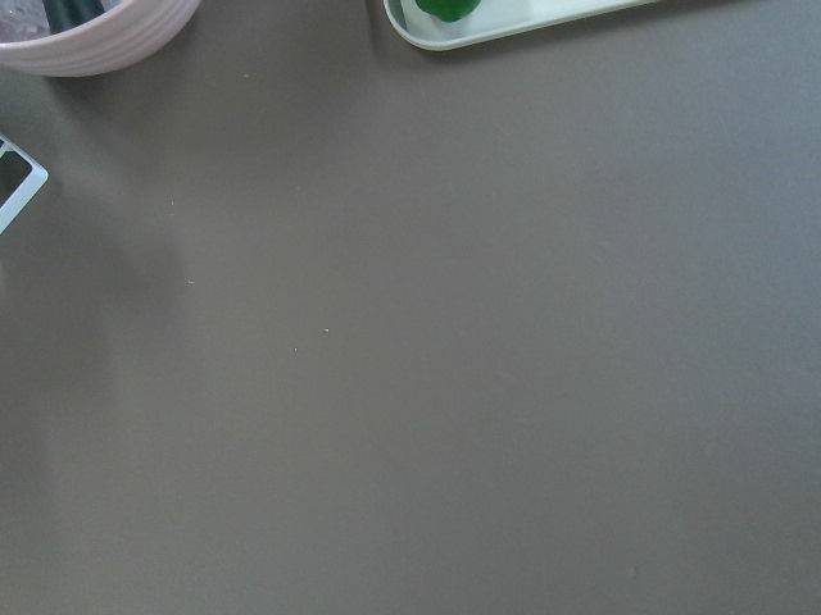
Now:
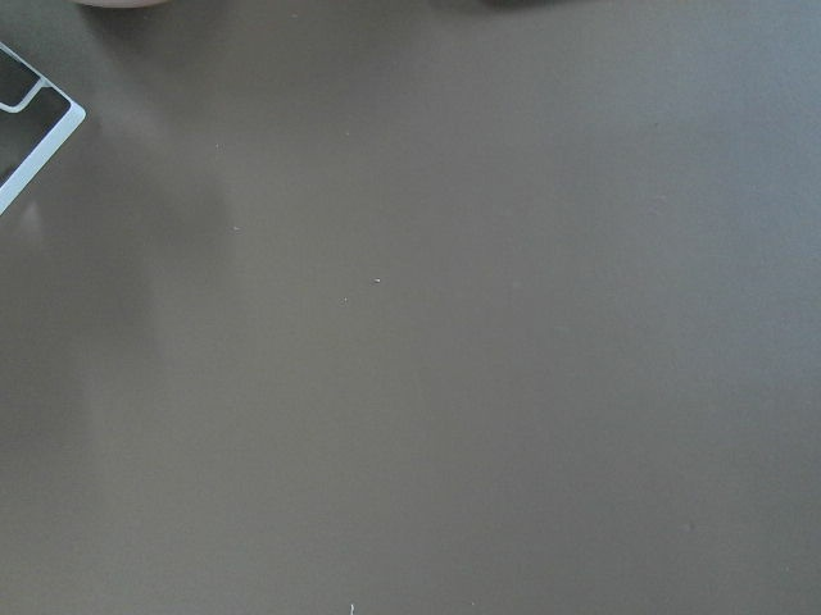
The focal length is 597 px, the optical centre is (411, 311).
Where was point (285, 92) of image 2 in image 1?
[237, 150]
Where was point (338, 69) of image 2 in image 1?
[287, 127]
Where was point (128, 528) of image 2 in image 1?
[87, 574]
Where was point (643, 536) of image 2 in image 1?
[590, 579]
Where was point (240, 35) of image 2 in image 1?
[194, 96]
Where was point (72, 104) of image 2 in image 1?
[34, 167]
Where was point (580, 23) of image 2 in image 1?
[521, 76]
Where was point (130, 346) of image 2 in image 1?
[89, 397]
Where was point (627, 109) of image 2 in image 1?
[568, 158]
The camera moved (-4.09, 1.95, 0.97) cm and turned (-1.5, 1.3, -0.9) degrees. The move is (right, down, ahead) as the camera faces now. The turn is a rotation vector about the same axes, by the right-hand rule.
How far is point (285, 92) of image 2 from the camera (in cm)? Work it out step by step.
In image 1: (237, 150)
Lens distortion: small
Without the rotation = (237, 150) rotated by (1.5, -1.3, 0.9) degrees = (224, 129)
Parallax in x = 224 − 285 = -61 px
Pixels from centre = 224 − 411 = -187 px
Depth = (focal length × move right − pixels from centre × move ahead) ÷ parallax = (597 × (-4.09) − (-187) × 0.97) ÷ (-61) = (-2441.73 − (-181.39)) ÷ (-61) = -2260.34 ÷ (-61) = 37.1 cm
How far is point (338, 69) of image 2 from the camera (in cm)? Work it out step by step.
In image 1: (287, 127)
Lens distortion: small
Without the rotation = (287, 127) rotated by (1.5, -1.3, 0.9) degrees = (275, 107)
Parallax in x = 275 − 338 = -63 px
Pixels from centre = 275 − 411 = -136 px
Depth = (focal length × move right − pixels from centre × move ahead) ÷ parallax = (597 × (-4.09) − (-136) × 0.97) ÷ (-63) = (-2441.73 − (-131.92)) ÷ (-63) = -2309.81 ÷ (-63) = 36.7 cm
